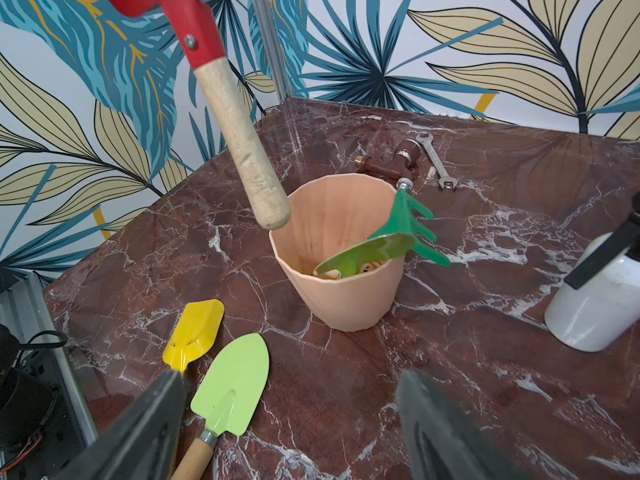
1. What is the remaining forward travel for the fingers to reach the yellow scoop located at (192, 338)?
About 18.7 cm, forward only.
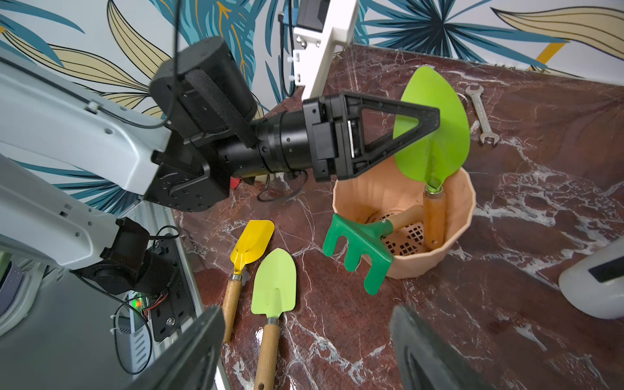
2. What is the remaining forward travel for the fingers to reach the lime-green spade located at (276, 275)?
About 19.8 cm, forward only.
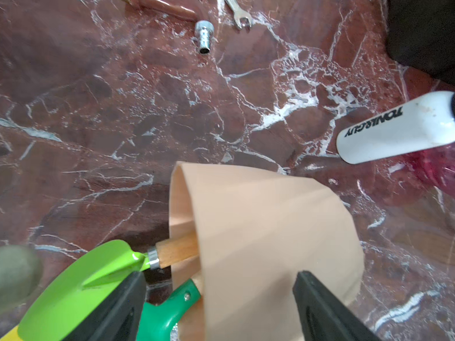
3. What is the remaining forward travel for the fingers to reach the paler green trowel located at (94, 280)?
About 4.5 cm, forward only.
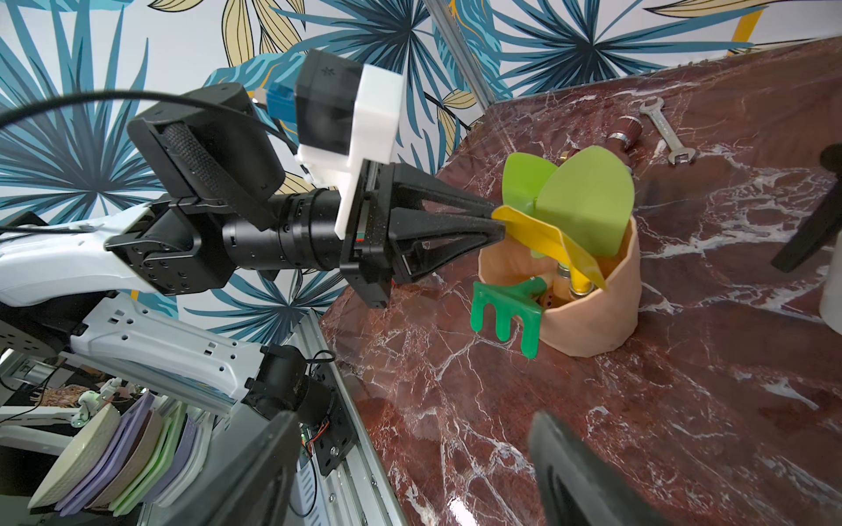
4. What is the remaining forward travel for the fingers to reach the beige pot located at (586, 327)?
About 13.9 cm, forward only.
